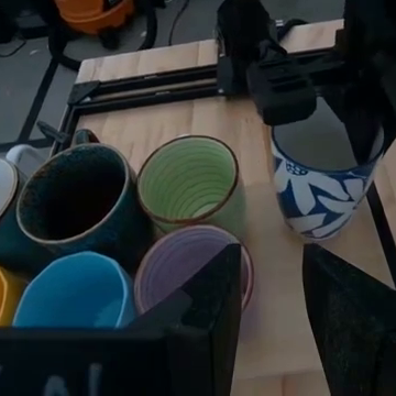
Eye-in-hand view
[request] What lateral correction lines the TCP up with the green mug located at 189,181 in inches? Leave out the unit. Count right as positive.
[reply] -2.4
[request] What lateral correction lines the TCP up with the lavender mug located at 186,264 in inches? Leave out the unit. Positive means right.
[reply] -2.3
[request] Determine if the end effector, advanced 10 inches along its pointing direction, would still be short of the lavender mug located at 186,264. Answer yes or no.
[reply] no
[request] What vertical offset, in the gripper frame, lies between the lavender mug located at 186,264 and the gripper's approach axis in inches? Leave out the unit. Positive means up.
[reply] -3.5
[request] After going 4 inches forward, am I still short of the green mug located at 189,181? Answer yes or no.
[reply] yes
